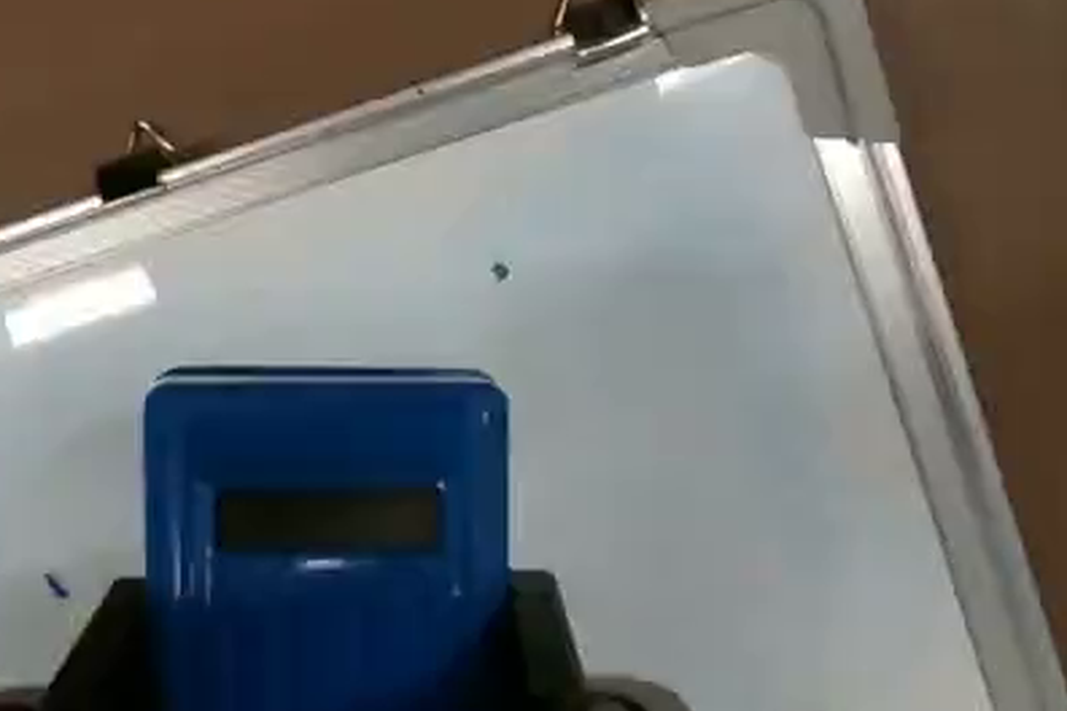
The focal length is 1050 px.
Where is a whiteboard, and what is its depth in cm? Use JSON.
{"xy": [688, 270], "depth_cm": 24.3}
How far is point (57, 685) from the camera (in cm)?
11.8
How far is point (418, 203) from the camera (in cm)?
25.2
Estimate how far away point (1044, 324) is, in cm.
24.2
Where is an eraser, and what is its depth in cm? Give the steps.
Pixel: (321, 521)
Opposite edges: (154, 626), (491, 626)
Apparent size = 491 - 154 = 337 px
Physical size ≈ 4.4 cm
Distance from the camera = focal length × physical size / apparent size = 1050 × 4.4 / 337 = 13.7 cm
